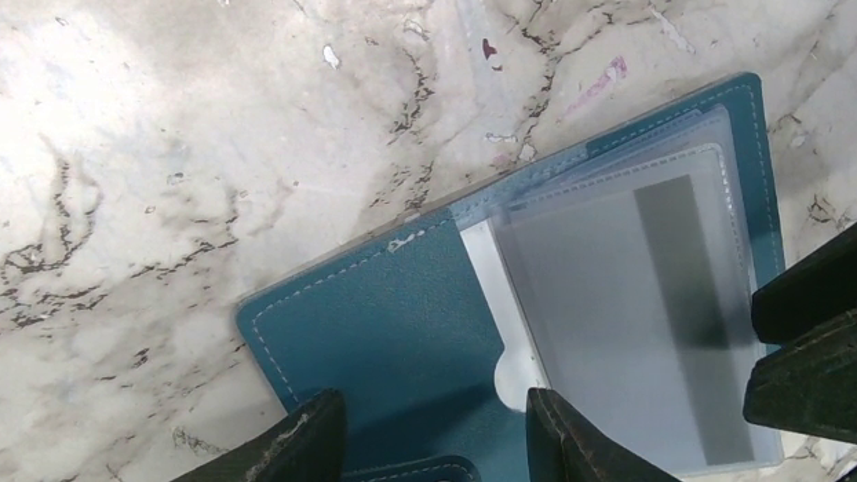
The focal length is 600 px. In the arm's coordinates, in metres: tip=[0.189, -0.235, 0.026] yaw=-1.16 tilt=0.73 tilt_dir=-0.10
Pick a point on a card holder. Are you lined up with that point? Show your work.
Card holder: pixel (378, 327)
Spot straight below the gripper: (423, 388)
Gap right in the image ≈ -0.012 m
Gap up in the image ≈ 0.018 m
Image right, in the arm's axes = (cos(yaw), sin(yaw)) = (cos(-1.16), sin(-1.16)) = (0.399, -0.917)
Image up, in the arm's axes = (-sin(yaw), cos(yaw)) = (0.917, 0.399)
Move = gap right · image right + gap up · image up = -0.012 · (0.399, -0.917) + 0.018 · (0.917, 0.399) = (0.012, 0.018) m
Target = tip + move = (0.189, -0.235) + (0.012, 0.018) = (0.201, -0.217) m
Length of the move = √(0.012² + 0.018²) = 0.022 m
Lined up (within 0.02 m)? 0.022 ≥ 0.02, so no
